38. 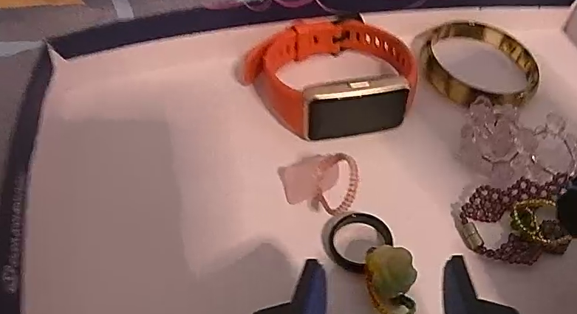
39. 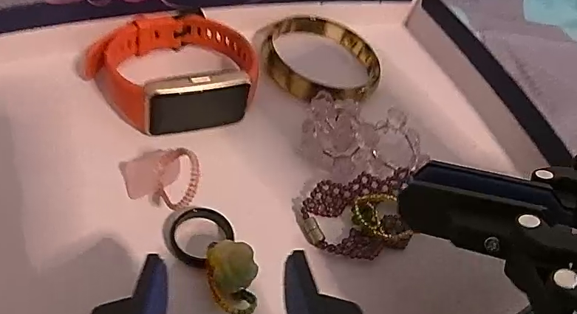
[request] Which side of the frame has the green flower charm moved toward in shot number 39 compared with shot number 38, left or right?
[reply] left
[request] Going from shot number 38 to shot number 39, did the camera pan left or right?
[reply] right
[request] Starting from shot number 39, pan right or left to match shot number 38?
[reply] left
